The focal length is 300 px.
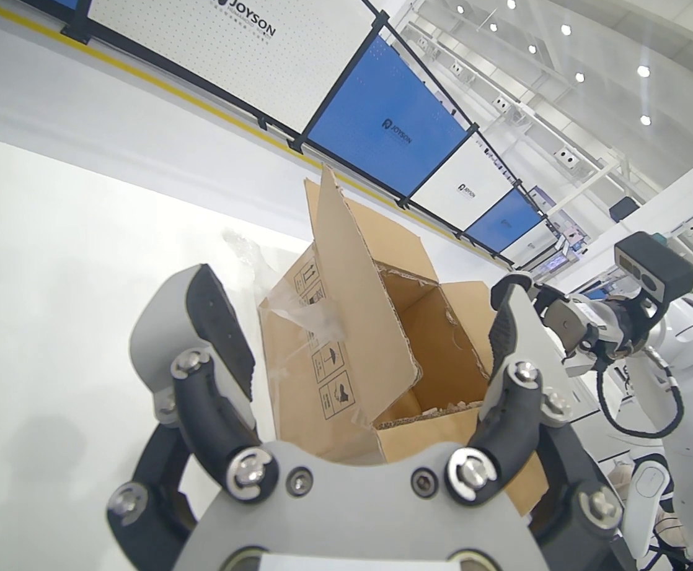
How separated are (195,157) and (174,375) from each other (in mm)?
1859

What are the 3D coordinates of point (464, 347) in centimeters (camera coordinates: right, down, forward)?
(20.9, 11.0, 51.6)

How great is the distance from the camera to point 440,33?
18.879 ft

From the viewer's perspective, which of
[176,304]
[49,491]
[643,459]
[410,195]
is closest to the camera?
[176,304]

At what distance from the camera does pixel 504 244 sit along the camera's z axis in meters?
4.69

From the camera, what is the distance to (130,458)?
280mm

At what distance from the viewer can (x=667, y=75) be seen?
3.49m

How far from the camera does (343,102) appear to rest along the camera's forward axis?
2.29 m

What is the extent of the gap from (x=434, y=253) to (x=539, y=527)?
11.069ft

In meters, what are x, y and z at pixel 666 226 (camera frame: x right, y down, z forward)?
(4.904, -0.886, 3.975)

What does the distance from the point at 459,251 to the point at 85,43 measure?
3966 mm

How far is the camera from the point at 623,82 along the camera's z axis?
167.84 inches

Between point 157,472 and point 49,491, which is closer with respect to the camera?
point 157,472

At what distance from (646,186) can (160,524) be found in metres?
7.19

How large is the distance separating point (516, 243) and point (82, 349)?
17.781 ft

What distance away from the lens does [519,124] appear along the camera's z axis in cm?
564.6

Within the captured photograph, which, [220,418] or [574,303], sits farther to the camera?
[574,303]

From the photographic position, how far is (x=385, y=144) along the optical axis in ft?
8.85

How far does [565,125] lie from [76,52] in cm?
733.8

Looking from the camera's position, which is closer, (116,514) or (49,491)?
(116,514)

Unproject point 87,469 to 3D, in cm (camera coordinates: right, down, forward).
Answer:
(-22.6, 16.0, 25.7)

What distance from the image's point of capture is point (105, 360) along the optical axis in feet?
1.02

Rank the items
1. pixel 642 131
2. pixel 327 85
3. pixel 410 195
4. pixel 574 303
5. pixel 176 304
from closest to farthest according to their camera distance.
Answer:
1. pixel 176 304
2. pixel 574 303
3. pixel 327 85
4. pixel 410 195
5. pixel 642 131
